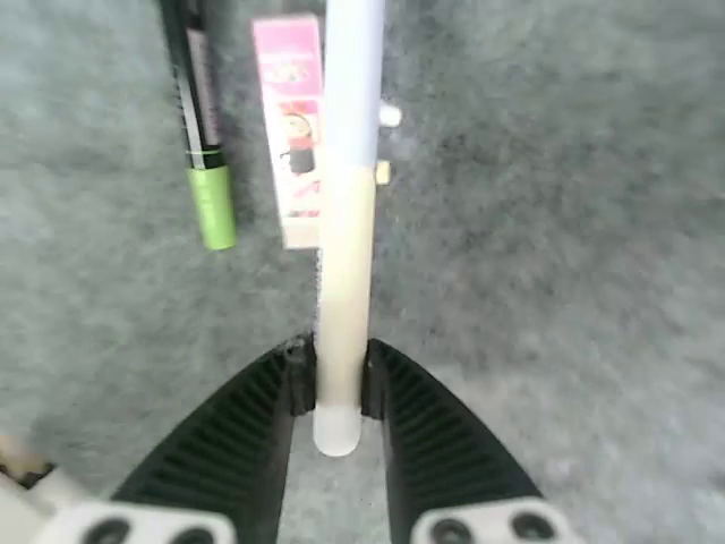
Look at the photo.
Let me know the depth of the white pen @ (346, 204).
A. 21.8 cm
B. 6.3 cm
C. 11.7 cm
D. 40.7 cm
Answer: C
How far does pixel (370, 142) lie from the point of view of this shot?
A. 11.6 cm
B. 21.2 cm
Answer: A
Between pixel (385, 62) and the white pen @ (346, 204), what's the distance?
A. 2.3 cm
B. 4.6 cm
C. 1.1 cm
D. 9.3 cm
Answer: B
Compute the norm of the vector from pixel (9, 333) to pixel (185, 449).
A. 14.1 cm
B. 22.2 cm
C. 35.0 cm
D. 9.0 cm
Answer: A
